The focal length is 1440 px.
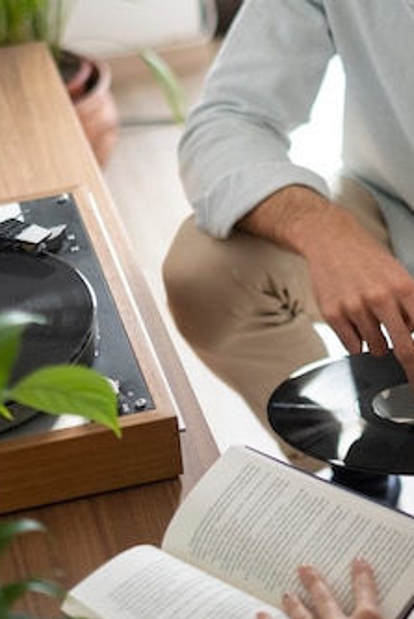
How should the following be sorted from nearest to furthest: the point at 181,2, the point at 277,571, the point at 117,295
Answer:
1. the point at 277,571
2. the point at 117,295
3. the point at 181,2

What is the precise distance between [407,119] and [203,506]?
802 mm

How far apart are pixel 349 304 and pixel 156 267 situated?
105 cm

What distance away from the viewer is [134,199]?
8.82 feet

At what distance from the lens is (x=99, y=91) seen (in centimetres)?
254

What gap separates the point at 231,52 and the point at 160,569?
2.92 feet

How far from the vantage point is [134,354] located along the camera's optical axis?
49.4 inches

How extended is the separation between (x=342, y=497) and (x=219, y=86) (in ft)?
2.51

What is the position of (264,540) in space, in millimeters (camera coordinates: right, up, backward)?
(44, -175, -1102)

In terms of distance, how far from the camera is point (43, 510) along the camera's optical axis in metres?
1.17

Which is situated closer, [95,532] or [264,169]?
[95,532]

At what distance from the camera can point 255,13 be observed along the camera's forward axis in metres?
1.78

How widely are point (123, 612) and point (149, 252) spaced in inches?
60.3

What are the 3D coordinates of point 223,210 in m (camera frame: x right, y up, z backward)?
(0.02, 0.12, -1.67)

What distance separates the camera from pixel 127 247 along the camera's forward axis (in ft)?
4.82

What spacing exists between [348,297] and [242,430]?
63cm

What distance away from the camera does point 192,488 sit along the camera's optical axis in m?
1.18

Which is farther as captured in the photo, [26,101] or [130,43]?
[130,43]

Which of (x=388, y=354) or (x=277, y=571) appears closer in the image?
(x=277, y=571)

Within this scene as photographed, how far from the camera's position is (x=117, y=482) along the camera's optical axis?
1.18 meters

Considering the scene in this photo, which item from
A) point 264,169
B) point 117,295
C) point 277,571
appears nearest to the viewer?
point 277,571

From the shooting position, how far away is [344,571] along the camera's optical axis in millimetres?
1059

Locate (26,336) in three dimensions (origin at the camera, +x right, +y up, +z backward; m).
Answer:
(-0.15, -0.02, -1.19)
